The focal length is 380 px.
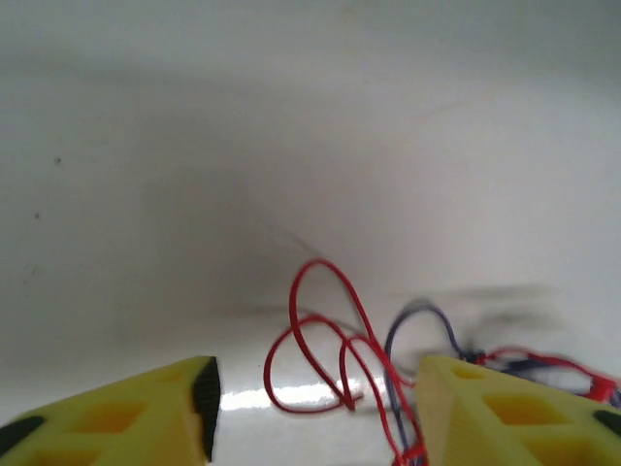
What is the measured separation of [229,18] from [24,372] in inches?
4.66

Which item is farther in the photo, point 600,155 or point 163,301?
point 600,155

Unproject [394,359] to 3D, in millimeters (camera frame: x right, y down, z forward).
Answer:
(31, 47, 139)

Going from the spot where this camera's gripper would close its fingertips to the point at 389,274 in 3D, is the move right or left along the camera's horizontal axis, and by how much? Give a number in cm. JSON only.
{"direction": "right", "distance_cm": 2.6}

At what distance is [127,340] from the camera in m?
0.113

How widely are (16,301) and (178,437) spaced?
0.233ft

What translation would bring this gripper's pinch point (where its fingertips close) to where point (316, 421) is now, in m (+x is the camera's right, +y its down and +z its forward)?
(0.000, 0.031, 0.039)

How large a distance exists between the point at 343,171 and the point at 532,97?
8.4 cm

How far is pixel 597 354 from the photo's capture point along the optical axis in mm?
168

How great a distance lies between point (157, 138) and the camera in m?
0.112

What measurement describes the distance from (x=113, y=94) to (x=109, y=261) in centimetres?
4.8

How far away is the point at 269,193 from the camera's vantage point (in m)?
0.122

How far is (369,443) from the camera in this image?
139 mm

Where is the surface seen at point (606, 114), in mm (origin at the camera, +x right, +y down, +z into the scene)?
(125, -50, 159)

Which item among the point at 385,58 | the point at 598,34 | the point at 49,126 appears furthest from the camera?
the point at 598,34

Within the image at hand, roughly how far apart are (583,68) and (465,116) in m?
0.061

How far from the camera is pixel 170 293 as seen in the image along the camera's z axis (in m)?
0.116

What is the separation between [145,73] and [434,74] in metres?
0.096

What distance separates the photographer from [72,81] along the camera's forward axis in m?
0.104

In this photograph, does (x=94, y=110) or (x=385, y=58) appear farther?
(x=385, y=58)

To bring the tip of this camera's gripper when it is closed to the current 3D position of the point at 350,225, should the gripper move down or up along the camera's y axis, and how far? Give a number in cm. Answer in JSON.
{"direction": "up", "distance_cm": 3.7}

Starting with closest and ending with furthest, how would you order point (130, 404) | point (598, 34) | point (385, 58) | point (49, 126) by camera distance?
point (130, 404) < point (49, 126) < point (385, 58) < point (598, 34)

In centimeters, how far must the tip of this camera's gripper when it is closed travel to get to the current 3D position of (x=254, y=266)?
4.2

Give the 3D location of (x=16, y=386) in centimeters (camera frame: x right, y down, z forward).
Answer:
(-8.3, 4.3, 10.6)

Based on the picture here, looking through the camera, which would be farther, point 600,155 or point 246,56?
point 600,155

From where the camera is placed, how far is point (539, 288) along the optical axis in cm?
15.6

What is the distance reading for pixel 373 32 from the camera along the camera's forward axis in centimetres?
12.8
